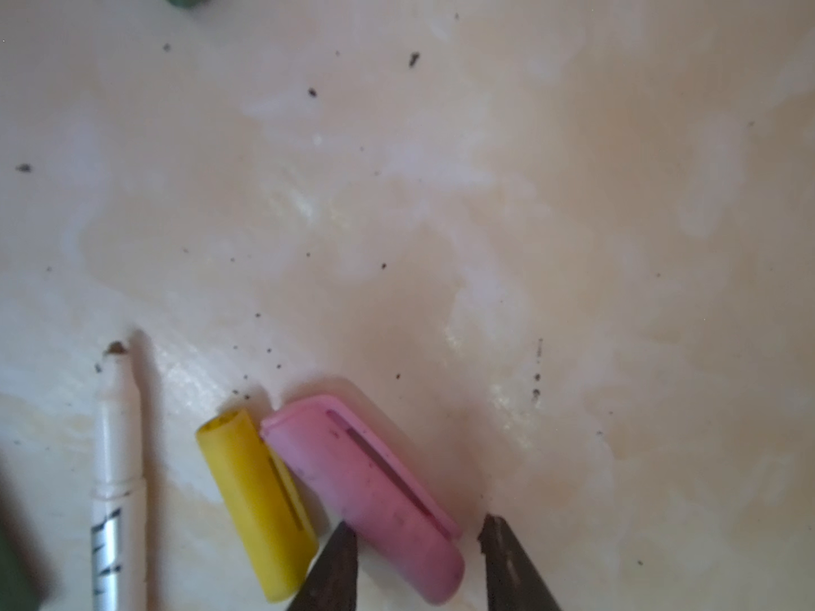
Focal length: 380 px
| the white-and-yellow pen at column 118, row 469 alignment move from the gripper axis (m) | 0.06 left / 0.02 up |
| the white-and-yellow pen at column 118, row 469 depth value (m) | 0.08 |
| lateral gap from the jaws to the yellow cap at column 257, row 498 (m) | 0.04 left |
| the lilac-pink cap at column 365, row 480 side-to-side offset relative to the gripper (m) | 0.01 left |
